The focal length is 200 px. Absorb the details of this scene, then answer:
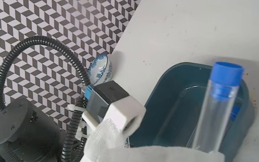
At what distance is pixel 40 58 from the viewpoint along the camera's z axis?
0.631 meters

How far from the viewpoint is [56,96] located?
2.268ft

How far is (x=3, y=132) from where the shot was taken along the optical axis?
0.184m

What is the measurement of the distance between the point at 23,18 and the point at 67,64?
214mm

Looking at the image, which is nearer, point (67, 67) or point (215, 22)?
point (215, 22)

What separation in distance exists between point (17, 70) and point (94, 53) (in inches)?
11.48

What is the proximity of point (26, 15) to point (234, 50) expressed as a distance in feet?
1.845

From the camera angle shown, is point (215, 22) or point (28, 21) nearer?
point (215, 22)

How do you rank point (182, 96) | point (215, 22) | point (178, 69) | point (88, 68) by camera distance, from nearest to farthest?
1. point (178, 69)
2. point (182, 96)
3. point (215, 22)
4. point (88, 68)

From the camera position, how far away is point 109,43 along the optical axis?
768mm

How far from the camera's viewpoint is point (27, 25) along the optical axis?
583mm

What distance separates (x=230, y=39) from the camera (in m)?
0.439

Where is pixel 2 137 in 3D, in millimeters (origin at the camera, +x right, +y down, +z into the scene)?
(-130, 55, 180)

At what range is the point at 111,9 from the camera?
0.743 m

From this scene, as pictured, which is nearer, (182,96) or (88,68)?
(182,96)

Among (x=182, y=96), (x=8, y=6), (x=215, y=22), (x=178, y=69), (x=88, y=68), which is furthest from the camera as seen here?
(x=88, y=68)

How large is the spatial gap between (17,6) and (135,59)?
40.3cm

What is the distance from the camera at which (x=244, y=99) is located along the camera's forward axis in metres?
0.301

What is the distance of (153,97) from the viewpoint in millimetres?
404

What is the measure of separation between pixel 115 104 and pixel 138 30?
54.0cm

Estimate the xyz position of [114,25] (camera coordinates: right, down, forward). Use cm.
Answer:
(-6.2, -20.2, 76.2)

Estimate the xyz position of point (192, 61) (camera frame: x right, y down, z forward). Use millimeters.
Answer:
(132, -43, 474)

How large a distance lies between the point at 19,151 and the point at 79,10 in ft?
1.894
